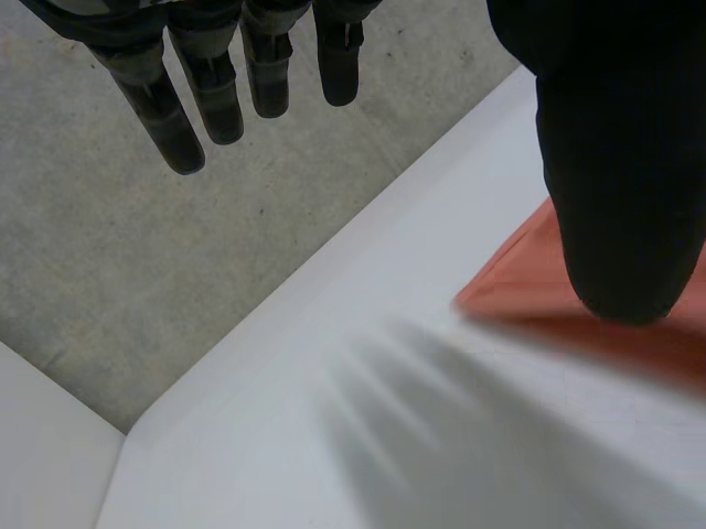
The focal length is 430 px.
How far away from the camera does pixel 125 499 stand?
42.2 cm

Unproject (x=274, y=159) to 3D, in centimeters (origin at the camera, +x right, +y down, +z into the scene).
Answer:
(-11.6, -15.9, 63.1)

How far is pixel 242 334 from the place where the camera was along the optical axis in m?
0.594

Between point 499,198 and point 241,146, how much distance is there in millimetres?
370

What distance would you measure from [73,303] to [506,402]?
577 millimetres

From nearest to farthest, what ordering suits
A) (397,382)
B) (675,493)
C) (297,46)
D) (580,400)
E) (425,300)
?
(675,493)
(580,400)
(397,382)
(425,300)
(297,46)

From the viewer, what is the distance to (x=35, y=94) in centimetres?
52.6

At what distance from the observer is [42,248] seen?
0.553m

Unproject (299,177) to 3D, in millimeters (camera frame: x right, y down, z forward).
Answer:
(-81, -135, 647)

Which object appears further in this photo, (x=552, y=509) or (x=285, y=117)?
(x=285, y=117)

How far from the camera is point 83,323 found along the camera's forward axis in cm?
58.1

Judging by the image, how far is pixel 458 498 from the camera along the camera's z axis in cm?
18.9

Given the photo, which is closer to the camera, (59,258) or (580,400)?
(580,400)

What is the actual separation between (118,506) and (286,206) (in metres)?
0.417

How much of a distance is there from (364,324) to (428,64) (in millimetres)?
496

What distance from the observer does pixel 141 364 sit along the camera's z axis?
0.613 m

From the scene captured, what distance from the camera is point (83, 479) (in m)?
0.464

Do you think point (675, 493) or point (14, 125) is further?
point (14, 125)

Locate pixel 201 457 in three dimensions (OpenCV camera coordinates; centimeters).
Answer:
(-13.4, 16.6, 37.6)

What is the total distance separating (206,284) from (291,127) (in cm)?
26.1

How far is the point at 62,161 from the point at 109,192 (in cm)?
6.4

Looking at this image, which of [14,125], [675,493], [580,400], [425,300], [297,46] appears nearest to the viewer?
[675,493]

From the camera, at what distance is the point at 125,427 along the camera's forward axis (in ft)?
2.006
